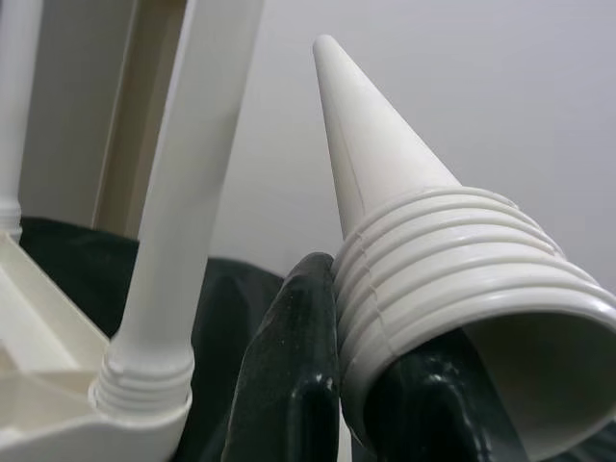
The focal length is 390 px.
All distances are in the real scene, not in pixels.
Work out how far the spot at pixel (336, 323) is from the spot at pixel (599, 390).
The direct distance between the spot at pixel (336, 323) and the spot at pixel (599, 390) works out to 4.4 centimeters.

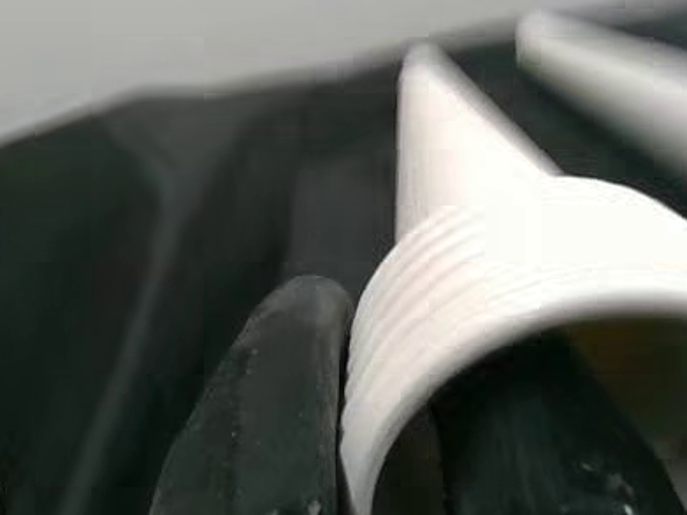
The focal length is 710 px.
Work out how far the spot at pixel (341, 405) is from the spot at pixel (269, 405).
The direct distance between the spot at pixel (341, 405) and the spot at pixel (269, 405) works out to 0.8 centimeters.

